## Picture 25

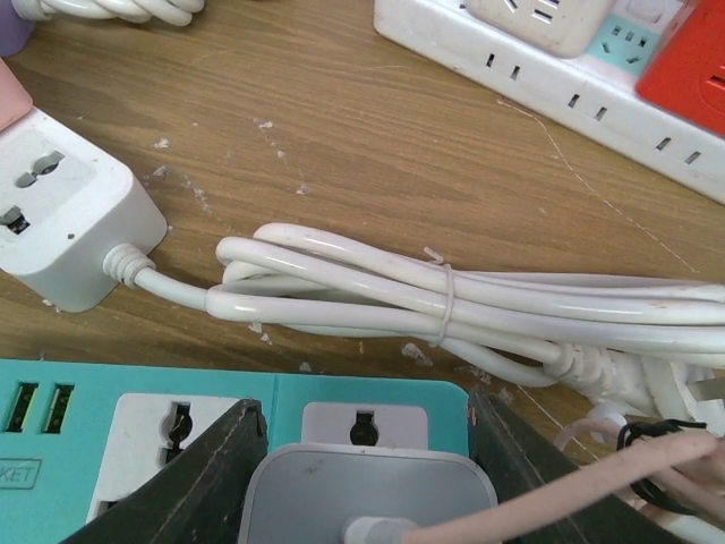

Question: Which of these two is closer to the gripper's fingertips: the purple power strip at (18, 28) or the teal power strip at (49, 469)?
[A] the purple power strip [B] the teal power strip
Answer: B

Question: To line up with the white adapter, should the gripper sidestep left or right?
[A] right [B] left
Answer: B

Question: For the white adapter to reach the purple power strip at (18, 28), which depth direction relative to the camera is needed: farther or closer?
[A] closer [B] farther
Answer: B

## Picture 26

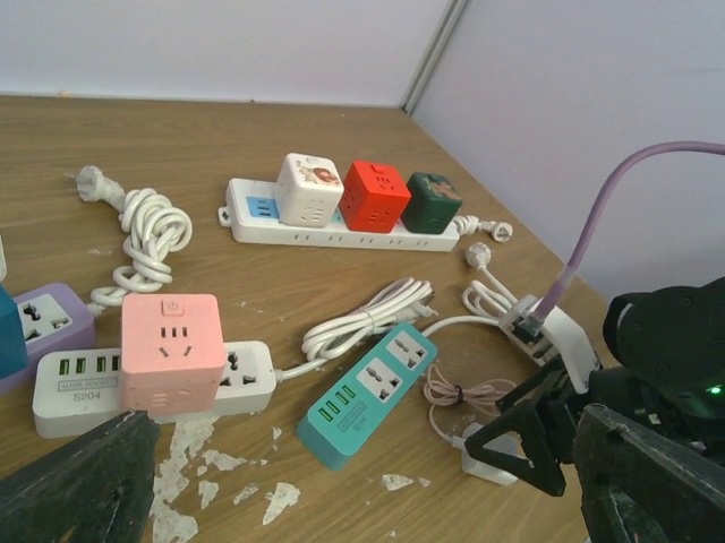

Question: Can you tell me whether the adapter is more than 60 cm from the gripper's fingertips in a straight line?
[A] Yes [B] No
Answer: B

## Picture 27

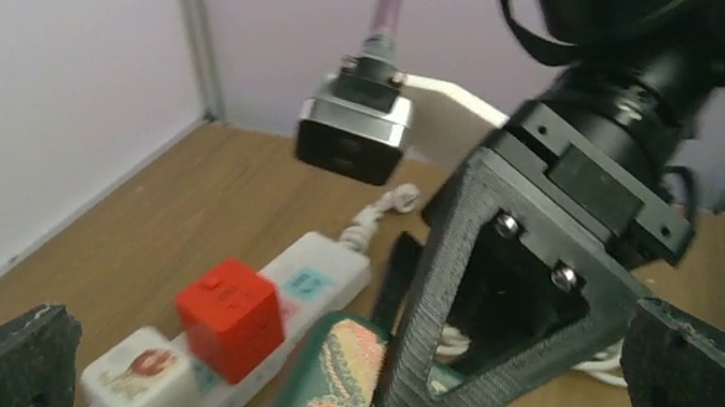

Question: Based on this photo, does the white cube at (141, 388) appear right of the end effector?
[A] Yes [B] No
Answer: B

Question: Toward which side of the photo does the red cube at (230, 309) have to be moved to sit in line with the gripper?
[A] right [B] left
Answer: A

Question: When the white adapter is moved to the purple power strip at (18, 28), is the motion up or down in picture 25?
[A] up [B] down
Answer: A

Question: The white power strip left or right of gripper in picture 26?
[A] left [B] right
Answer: A

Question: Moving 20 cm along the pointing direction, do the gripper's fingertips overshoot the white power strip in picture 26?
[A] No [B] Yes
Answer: B

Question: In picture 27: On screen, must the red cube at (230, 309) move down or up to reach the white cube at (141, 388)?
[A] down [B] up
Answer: A

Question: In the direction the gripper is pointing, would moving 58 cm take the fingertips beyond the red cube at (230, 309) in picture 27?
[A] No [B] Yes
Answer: B

